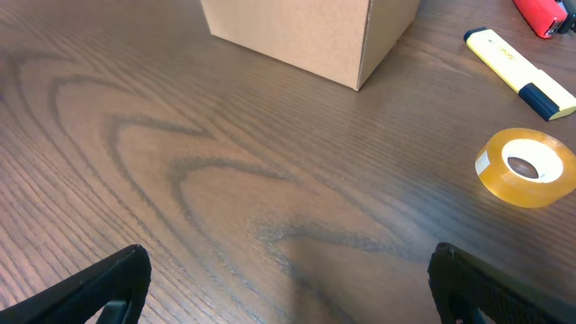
For someone behind the camera facing the same way, is the highlighter near [546, 97] on their left-hand side?
A. yes
B. no
=> B.
To push the highlighter near [546, 97] off the farther of the photo's left and right edges, which side of it do I poke, left or right?
A. left
B. right
=> B.
